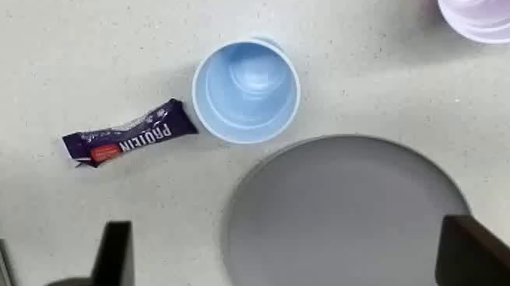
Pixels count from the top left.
will need to grip the blue cup, how wide is it
Use inches. Leave out the unit.
3.7
Now find how far the grey plate near (342, 204) is from the blue cup near (245, 83). Use inches. Leave out the unit.
7.0
